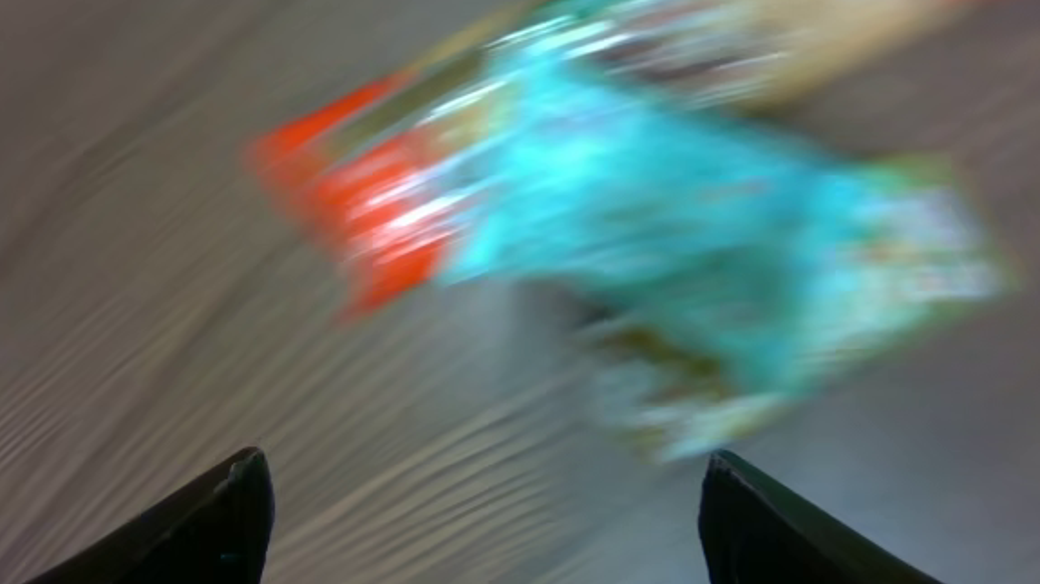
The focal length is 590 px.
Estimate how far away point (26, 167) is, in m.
0.298
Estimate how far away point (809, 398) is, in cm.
24.2
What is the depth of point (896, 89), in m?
0.220
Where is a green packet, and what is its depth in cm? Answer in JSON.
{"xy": [912, 268], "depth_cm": 19.0}
